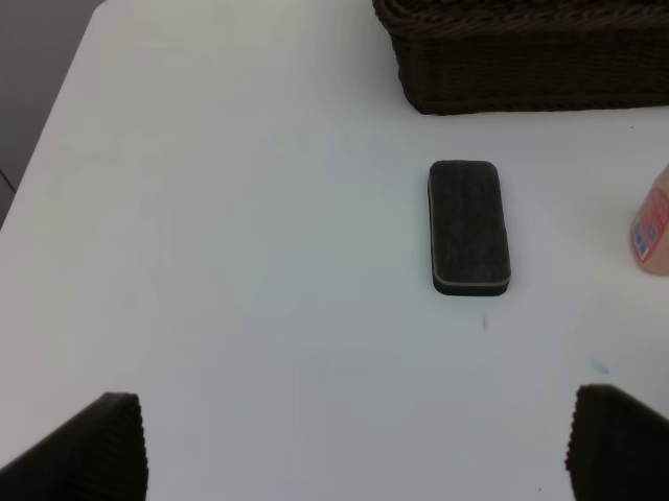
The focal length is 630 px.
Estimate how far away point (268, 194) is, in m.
0.480
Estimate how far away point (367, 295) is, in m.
0.427
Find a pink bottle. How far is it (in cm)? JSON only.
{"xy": [652, 224], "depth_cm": 41.0}
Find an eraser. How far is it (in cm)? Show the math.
Pixel: (470, 227)
Edge pixels: (429, 230), (505, 226)
Span in pixels = sqrt((505 - 429)**2 + (230 - 226)**2) = 76 px
Actual span ~ 5.2 cm
Depth = focal length * actual span / span in pixels = 630 * 5.2 / 76 = 43.1 cm
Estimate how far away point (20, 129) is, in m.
0.777
